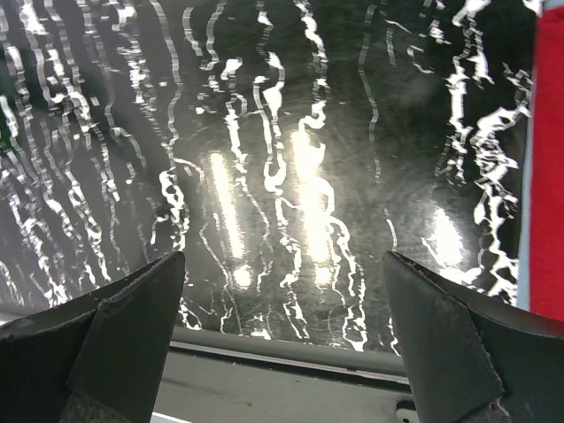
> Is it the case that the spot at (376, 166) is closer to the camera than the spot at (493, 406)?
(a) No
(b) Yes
a
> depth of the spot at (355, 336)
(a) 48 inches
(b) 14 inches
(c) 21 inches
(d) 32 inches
b
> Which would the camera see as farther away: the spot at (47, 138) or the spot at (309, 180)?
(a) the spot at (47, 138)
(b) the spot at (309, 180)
a
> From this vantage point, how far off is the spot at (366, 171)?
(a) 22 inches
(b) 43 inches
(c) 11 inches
c
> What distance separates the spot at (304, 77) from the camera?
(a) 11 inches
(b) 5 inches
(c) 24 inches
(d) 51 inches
a
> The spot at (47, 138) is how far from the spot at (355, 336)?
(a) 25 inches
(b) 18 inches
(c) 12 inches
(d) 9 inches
b
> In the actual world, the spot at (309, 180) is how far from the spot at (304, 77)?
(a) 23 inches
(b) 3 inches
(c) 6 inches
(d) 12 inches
b
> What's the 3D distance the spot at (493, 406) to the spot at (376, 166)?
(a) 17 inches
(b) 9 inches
b
